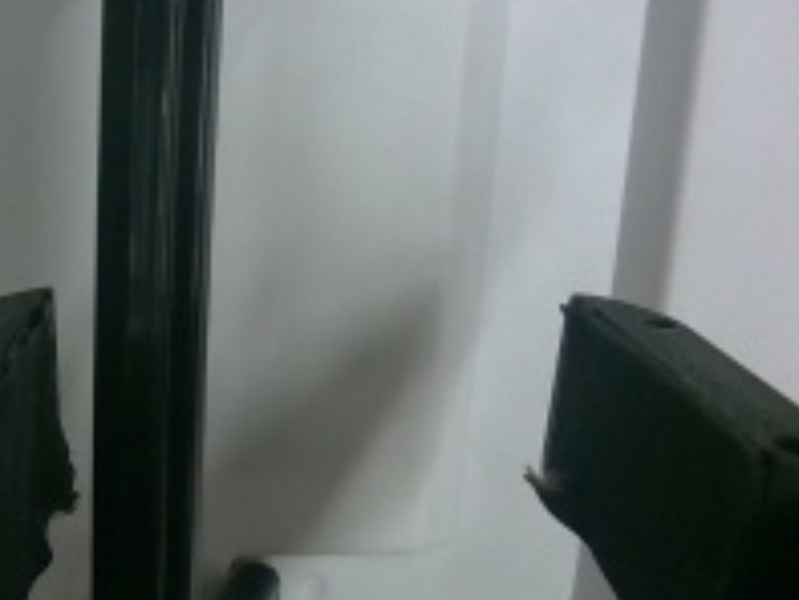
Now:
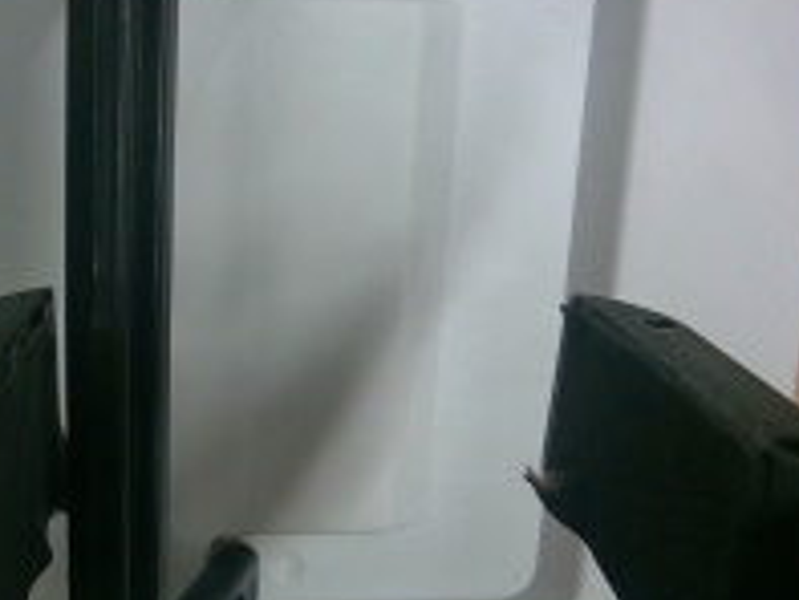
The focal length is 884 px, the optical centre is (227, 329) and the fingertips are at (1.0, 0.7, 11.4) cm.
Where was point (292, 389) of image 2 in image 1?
[324, 403]
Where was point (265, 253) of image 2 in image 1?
[297, 257]
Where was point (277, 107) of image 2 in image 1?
[311, 93]
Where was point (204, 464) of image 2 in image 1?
[231, 484]
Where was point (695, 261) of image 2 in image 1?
[751, 269]
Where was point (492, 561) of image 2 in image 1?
[527, 584]
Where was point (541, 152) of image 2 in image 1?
[590, 149]
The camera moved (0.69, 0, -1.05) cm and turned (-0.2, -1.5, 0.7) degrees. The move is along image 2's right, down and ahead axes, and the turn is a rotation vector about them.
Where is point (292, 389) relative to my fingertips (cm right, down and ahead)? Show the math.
Match in image 1: (324, 403)
Lens distortion: small
Corrected for the turn = (324, 403) rotated by (0.2, 1.5, -0.7) degrees = (348, 399)
Disparity in x = 348 - 292 = 56 px
Pixels from centre = 348 - 227 = 121 px
Depth = (focal length * move right - pixels from centre * move ahead) / disparity = (884 * 0.69 - 121 * (-1.05)) / 56 = (609.96 - (-127.05)) / 56 = 737.01 / 56 = 13.2 cm
Right of the camera = (x - centre x) * depth / focal length = (292 - 227) * 13.2 / 884 = 1.0 cm
Down from the camera = (y - centre y) * depth / focal length = (389 - 329) * 13.2 / 884 = 0.9 cm
From the fingertips = (right, down, depth) - fingertips = (1.0, 0.9, 13.2) - (1.0, 0.7, 11.4) = (0.0, 0.2, 1.8) cm
Between the fingers? no
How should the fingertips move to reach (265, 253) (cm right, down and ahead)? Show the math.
Match in image 1: (297, 257)
Lens distortion: small
Corrected for the turn = (297, 257) rotated by (0.2, 1.5, -0.7) degrees = (319, 253)
Disparity in x = 319 - 265 = 54 px
Pixels from centre = 319 - 227 = 92 px
Depth = (focal length * move right - pixels from centre * move ahead) / disparity = (884 * 0.69 - 92 * (-1.05)) / 54 = (609.96 - (-96.6)) / 54 = 706.56 / 54 = 13.1 cm
Right of the camera = (x - centre x) * depth / focal length = (265 - 227) * 13.1 / 884 = 0.6 cm
Down from the camera = (y - centre y) * depth / focal length = (253 - 329) * 13.1 / 884 = -1.1 cm
From the fingertips = (right, down, depth) - fingertips = (0.6, -1.1, 13.1) - (1.0, 0.7, 11.4) = (-0.4, -1.8, 1.7) cm
Between the fingers? no
